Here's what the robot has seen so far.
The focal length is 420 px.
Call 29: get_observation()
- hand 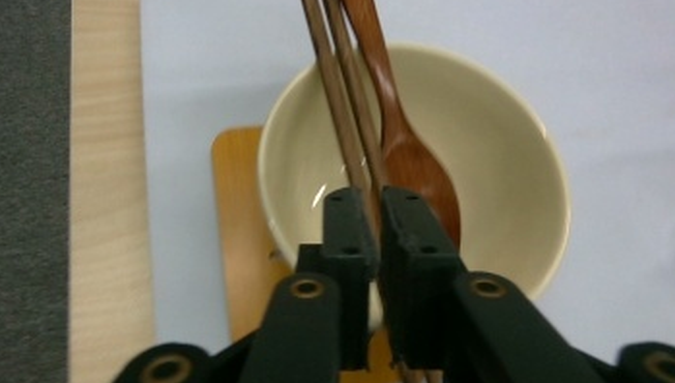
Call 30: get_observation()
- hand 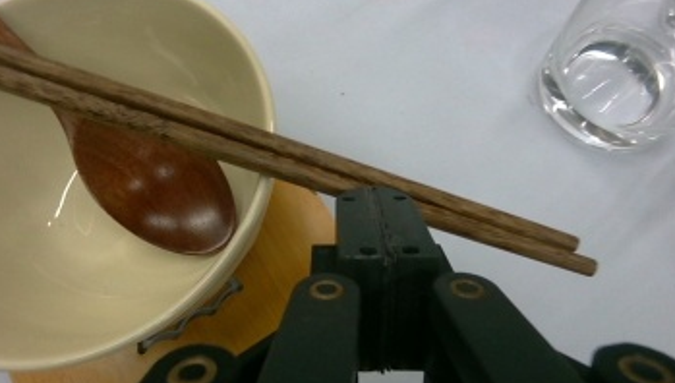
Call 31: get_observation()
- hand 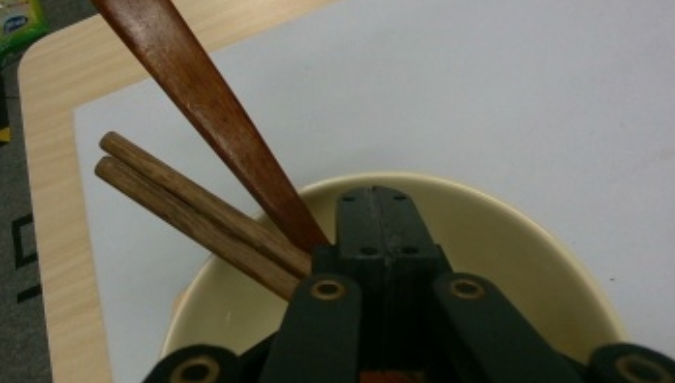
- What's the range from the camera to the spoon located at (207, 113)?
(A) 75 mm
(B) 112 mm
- B
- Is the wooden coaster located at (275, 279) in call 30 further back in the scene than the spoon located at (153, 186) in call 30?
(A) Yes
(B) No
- A
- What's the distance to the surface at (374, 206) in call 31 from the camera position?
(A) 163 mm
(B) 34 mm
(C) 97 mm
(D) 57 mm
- C
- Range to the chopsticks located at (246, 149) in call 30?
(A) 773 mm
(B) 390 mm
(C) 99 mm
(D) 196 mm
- C
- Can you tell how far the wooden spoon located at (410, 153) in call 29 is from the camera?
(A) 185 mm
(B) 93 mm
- A
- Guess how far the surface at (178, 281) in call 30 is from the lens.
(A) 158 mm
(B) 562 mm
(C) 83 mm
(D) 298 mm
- A
